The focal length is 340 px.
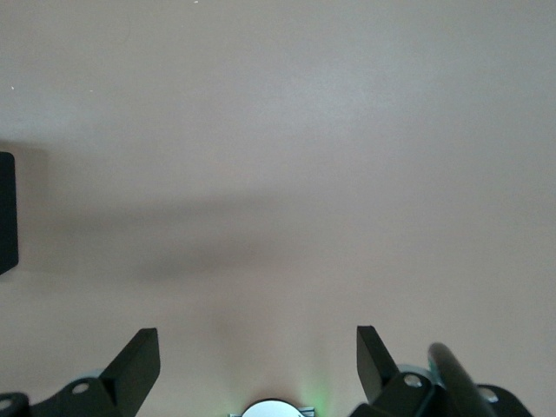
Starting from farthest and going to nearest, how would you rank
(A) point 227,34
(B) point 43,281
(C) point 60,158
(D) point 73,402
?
(B) point 43,281 → (C) point 60,158 → (A) point 227,34 → (D) point 73,402

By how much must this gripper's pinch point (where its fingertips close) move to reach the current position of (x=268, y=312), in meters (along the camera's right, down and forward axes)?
(-0.014, 0.147, 0.514)

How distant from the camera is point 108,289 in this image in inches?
26.47

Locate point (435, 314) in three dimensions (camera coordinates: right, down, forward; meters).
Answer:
(0.314, 0.213, 0.675)

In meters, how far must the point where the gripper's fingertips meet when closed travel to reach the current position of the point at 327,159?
0.488

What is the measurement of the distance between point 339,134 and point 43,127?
0.542 m

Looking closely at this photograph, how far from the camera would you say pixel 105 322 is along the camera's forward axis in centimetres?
68.6

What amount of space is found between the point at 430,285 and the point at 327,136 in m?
0.357

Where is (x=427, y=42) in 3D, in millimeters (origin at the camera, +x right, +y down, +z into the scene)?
(255, -290, 576)

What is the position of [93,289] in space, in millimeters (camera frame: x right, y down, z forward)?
(-377, 161, 673)

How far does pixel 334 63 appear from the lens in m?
0.584

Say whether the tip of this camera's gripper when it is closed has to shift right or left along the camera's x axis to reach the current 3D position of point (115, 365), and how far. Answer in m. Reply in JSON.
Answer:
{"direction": "left", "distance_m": 0.048}

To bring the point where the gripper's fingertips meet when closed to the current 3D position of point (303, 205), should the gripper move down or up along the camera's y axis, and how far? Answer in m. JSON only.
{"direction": "up", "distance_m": 0.068}

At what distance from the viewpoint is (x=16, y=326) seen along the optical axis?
690 millimetres

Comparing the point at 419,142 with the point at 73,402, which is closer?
the point at 73,402

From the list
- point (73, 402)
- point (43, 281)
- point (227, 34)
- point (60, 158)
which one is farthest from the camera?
point (43, 281)

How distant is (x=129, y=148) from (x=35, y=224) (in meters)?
0.245

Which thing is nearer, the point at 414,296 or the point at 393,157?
the point at 393,157

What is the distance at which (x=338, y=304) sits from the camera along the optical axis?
67.3cm

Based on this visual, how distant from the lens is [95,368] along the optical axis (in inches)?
27.90

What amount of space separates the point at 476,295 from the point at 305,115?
49.0 centimetres

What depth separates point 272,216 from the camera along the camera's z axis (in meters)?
0.639

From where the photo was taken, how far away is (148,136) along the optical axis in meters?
0.612

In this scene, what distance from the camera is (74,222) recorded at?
64.5cm

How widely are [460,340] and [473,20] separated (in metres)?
0.605

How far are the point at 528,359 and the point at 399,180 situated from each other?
0.476 meters

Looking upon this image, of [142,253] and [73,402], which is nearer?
[73,402]
